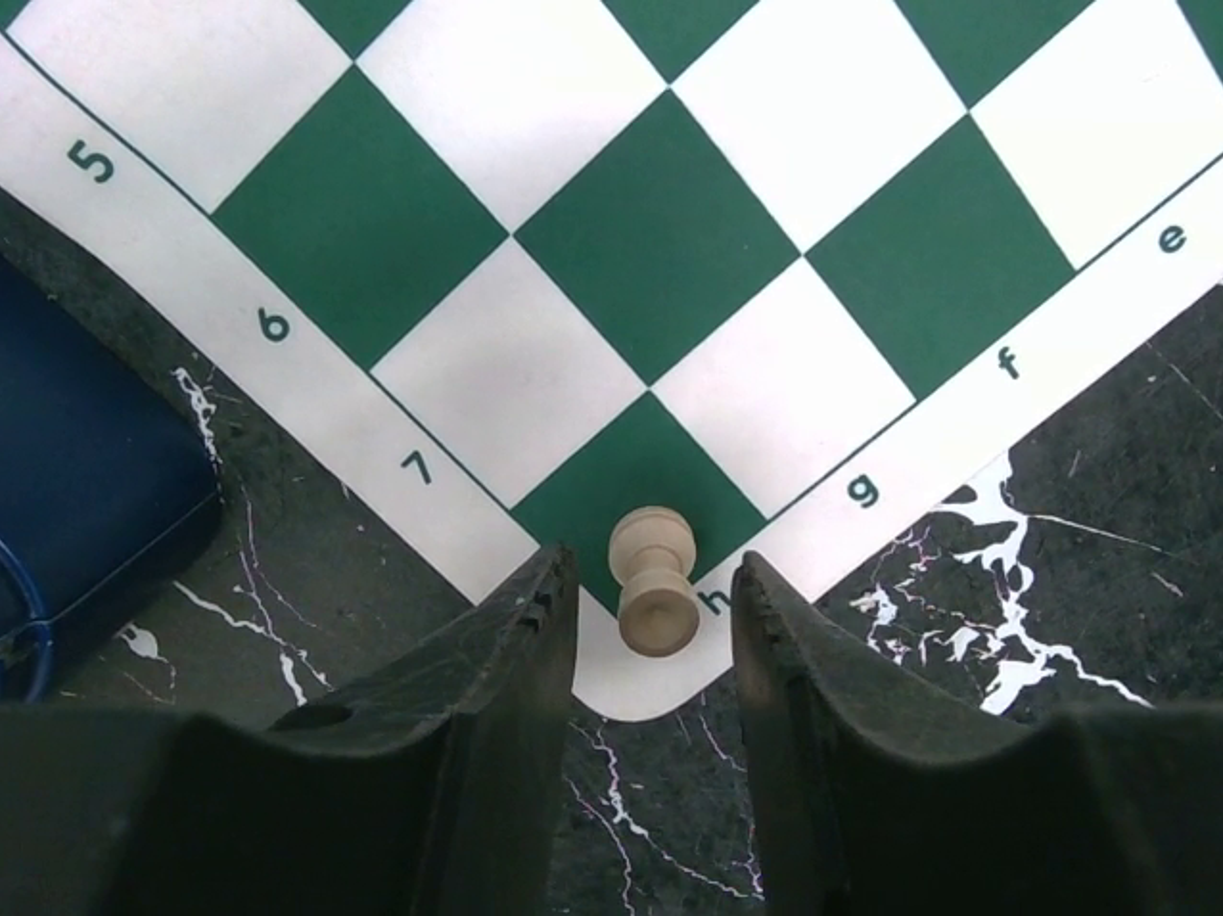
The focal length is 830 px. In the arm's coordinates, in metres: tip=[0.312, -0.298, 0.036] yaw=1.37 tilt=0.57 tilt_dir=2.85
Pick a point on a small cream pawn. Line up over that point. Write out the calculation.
Small cream pawn: pixel (652, 541)
Where the gripper would land: (650, 566)
Gap right in the picture: about 0.001 m
Gap up in the picture: about 0.001 m
Picture right, in the arm's axes = (cos(yaw), sin(yaw)) = (cos(1.37), sin(1.37)) = (0.199, 0.980)
Picture up, in the arm's axes = (-sin(yaw), cos(yaw)) = (-0.980, 0.199)
Move = gap right * picture right + gap up * picture up = 0.001 * (0.199, 0.980) + 0.001 * (-0.980, 0.199) = (-0.001, 0.001) m
Goal = tip + move = (0.312, -0.298) + (-0.001, 0.001) = (0.311, -0.297) m
Length of the move = sqrt((-0.001)^2 + 0.001^2) = 0.001 m
Lined up before moving (within 0.02 m)? 0.001 < 0.02, so yes
